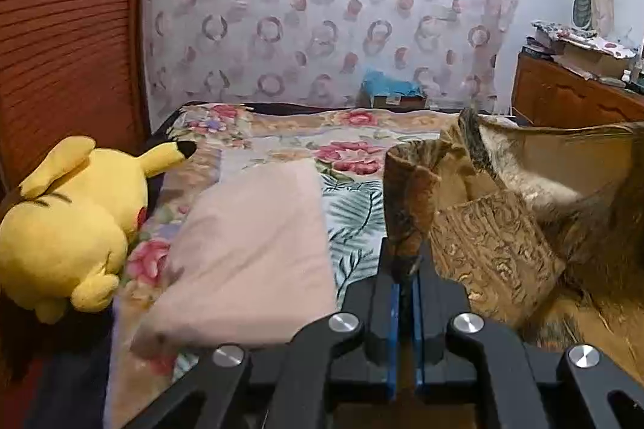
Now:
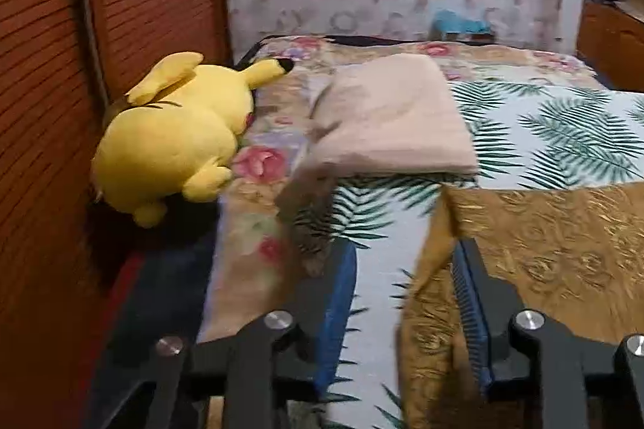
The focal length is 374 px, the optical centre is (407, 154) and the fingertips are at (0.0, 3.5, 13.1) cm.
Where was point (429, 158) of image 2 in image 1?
[270, 330]
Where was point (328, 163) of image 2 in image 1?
[161, 333]
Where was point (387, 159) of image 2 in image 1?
[221, 333]
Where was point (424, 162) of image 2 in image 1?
[263, 335]
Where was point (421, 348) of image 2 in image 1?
out of view
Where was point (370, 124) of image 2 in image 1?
[210, 283]
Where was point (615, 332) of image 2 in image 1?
out of view
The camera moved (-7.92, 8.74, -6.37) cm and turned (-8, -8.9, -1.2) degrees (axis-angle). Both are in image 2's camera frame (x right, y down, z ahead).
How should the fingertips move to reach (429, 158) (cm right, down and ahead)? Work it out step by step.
In image 1: (270, 330)
Lens distortion: too large to triangulate
Depth by eye ≈ 32.4 cm
Right of the camera = (x - centre x) × depth / focal length = (429 - 407) × 32.4 / 374 = 1.9 cm
Down from the camera = (y - centre y) × depth / focal length = (158 - 154) × 32.4 / 374 = 0.3 cm
Offset = (right, down, depth) - fingertips = (1.9, 0.3, 32.4) - (0.0, 3.5, 13.1) = (1.9, -3.2, 19.3) cm
Would closing now pinch that exact spot? no
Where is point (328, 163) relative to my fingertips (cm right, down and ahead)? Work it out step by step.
In image 1: (161, 333)
Lens distortion: too large to triangulate
Depth by eye ≈ 31.4 cm
Right of the camera = (x - centre x) × depth / focal length = (328 - 407) × 31.4 / 374 = -6.6 cm
Down from the camera = (y - centre y) × depth / focal length = (163 - 154) × 31.4 / 374 = 0.8 cm
Offset = (right, down, depth) - fingertips = (-6.6, 0.8, 31.4) - (0.0, 3.5, 13.1) = (-6.6, -2.7, 18.3) cm
Would closing now pinch that exact spot? no
